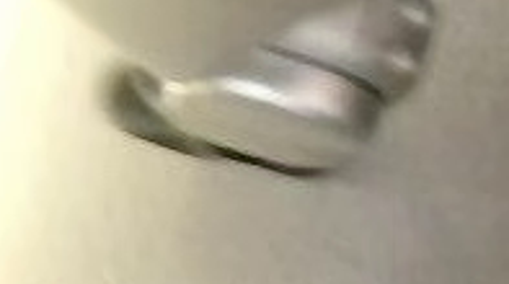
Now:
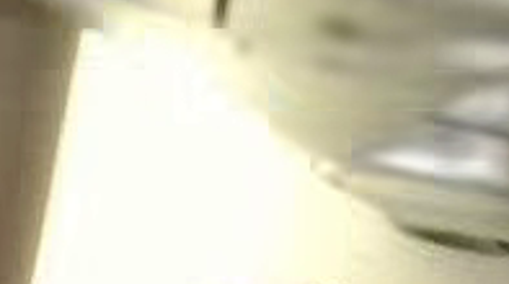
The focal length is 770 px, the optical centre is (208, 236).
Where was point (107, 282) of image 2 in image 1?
out of view
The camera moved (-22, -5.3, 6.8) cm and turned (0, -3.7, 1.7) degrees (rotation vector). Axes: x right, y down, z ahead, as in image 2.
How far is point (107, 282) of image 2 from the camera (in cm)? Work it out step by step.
Match in image 1: out of view, so can't triangulate
Depth ≈ 66.5 cm
